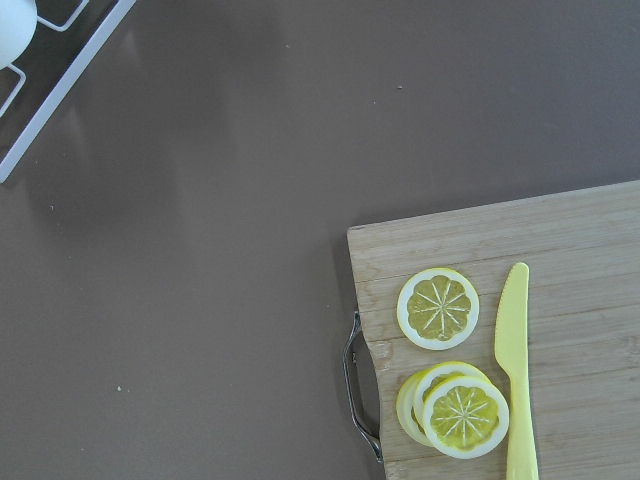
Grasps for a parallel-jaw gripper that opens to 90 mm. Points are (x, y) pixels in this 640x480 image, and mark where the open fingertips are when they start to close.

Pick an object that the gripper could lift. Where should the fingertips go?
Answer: [[394, 439], [503, 372]]

